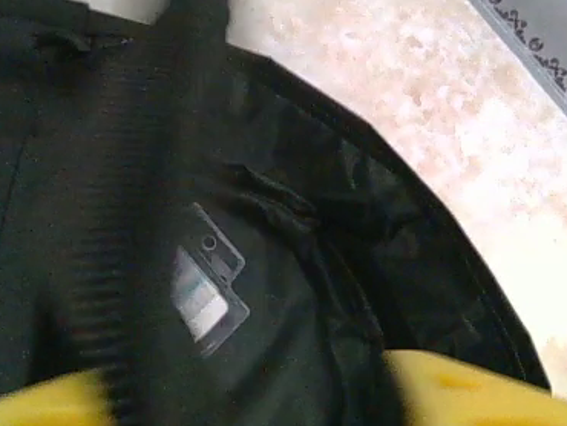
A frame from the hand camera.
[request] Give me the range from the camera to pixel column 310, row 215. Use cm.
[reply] About 35.0 cm.
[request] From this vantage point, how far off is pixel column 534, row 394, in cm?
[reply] About 7.8 cm.
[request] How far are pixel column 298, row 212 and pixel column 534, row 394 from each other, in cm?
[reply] About 27.7 cm.
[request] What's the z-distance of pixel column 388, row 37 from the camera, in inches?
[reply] About 17.8 in.
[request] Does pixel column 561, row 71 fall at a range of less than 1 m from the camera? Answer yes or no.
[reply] Yes.
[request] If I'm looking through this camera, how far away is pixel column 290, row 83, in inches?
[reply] About 11.2 in.
